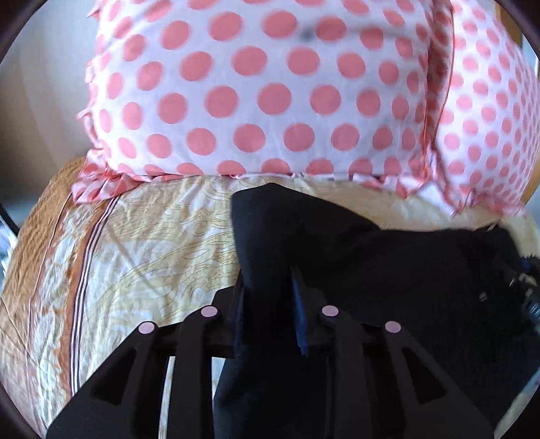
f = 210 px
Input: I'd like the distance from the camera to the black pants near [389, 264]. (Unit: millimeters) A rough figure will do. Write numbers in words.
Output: one hundred fifteen millimetres
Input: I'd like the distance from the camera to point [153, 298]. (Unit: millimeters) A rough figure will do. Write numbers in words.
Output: one hundred twenty-eight millimetres
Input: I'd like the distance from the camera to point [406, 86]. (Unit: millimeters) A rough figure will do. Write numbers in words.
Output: one hundred fifty-six millimetres
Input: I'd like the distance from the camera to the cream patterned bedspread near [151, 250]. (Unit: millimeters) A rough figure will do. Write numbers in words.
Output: one hundred fifty-four millimetres
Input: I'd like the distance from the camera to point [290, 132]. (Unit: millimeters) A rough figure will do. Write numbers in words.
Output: one hundred seventy-eight millimetres
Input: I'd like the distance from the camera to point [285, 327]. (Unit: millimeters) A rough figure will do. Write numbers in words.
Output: ninety-five millimetres
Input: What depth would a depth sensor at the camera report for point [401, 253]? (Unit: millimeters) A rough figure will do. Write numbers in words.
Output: one hundred nineteen millimetres
